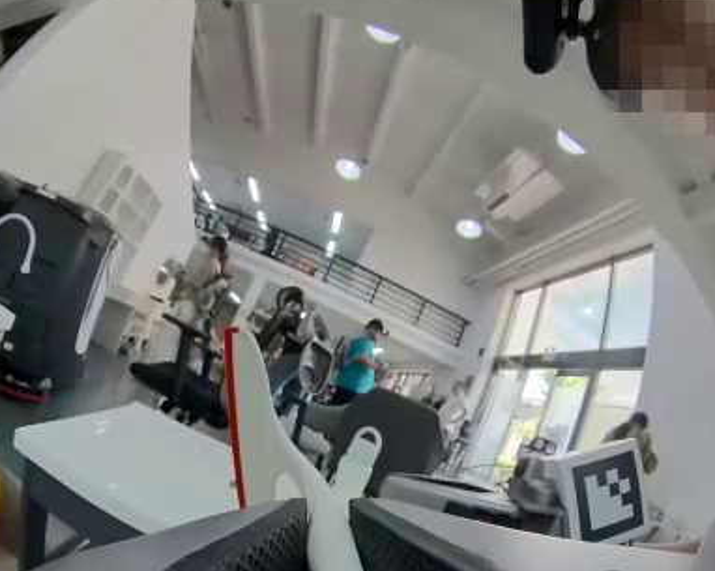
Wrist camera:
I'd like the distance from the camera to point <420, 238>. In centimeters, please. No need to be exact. 714 cm
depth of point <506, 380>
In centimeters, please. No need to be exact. 509 cm
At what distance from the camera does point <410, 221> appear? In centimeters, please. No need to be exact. 717 cm
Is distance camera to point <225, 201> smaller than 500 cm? no
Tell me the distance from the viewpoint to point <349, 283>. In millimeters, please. 6782 mm
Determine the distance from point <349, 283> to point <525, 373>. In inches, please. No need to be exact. 165 in
